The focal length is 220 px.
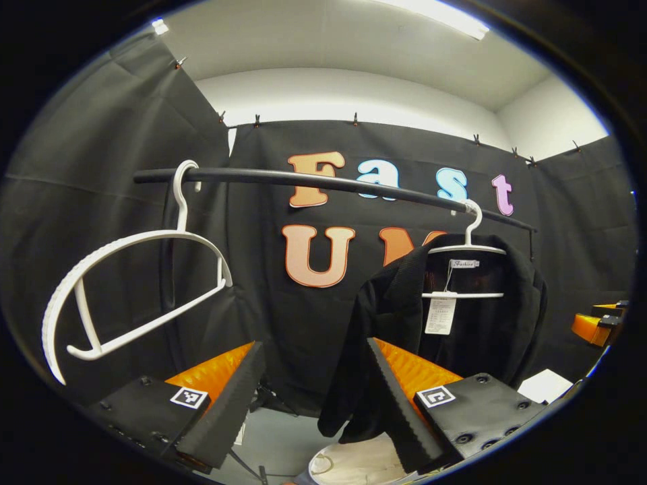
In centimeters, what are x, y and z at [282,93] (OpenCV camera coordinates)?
(-27.3, -117.4, 113.5)

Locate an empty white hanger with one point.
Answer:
(133, 296)

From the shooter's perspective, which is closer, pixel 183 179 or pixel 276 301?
pixel 183 179

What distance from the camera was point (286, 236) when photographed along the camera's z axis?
1084 millimetres

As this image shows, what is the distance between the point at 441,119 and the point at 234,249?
1.654 metres

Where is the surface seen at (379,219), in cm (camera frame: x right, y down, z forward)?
(27.5, -12.7, 103.4)

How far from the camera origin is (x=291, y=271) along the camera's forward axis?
107.7cm

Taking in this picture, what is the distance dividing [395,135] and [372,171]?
33.6 centimetres

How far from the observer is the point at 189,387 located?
0.211ft

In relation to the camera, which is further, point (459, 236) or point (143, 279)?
point (143, 279)

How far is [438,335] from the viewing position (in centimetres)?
34.1

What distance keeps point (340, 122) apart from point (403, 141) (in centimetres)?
39.5

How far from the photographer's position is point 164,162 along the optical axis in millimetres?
574

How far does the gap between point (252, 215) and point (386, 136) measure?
928 millimetres

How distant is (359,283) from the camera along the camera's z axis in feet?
3.371

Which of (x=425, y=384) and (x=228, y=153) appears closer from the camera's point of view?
(x=425, y=384)

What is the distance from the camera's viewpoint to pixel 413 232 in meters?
1.011

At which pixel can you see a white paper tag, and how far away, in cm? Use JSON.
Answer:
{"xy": [441, 315], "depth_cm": 34.3}

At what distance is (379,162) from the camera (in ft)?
3.504
